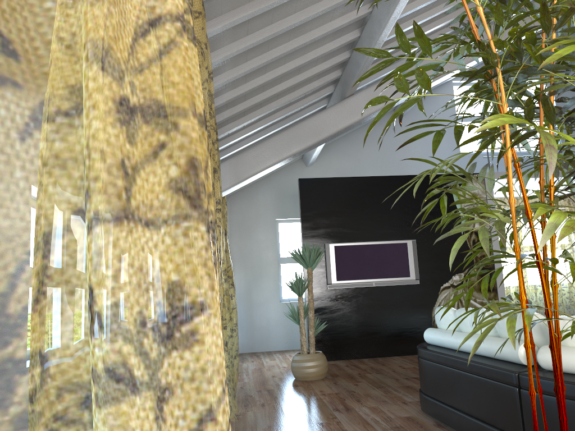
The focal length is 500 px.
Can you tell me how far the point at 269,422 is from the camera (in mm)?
3791

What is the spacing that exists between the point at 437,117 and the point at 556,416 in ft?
25.7

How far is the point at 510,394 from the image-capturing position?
262 centimetres

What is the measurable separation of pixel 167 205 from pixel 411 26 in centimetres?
1042

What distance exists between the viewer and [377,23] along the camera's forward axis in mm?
4363

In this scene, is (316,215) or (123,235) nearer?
(316,215)

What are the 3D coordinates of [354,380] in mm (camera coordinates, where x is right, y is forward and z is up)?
(717, 5364, -1775)

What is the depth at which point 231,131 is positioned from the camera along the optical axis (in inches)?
223

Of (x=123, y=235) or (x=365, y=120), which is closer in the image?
(x=365, y=120)

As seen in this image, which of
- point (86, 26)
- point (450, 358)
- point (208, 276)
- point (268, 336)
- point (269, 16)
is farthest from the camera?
point (208, 276)

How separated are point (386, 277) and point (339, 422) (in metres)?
3.63

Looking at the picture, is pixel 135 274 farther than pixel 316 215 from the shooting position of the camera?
Yes

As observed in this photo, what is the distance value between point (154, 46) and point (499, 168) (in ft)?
21.5

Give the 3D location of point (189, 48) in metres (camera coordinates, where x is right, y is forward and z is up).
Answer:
(-2.57, 13.08, 4.39)

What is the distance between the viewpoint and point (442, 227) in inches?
290

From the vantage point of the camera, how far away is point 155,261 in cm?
1239

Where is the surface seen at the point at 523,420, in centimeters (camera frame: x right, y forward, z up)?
(120, 254, -105)

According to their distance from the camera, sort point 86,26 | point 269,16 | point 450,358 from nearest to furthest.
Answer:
1. point 450,358
2. point 269,16
3. point 86,26

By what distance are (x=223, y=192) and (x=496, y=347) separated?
3.44 m

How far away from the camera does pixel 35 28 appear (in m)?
6.21

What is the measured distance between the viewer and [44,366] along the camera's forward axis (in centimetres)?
1187

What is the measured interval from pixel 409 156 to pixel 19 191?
6428mm

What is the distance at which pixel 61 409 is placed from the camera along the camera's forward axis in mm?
11481
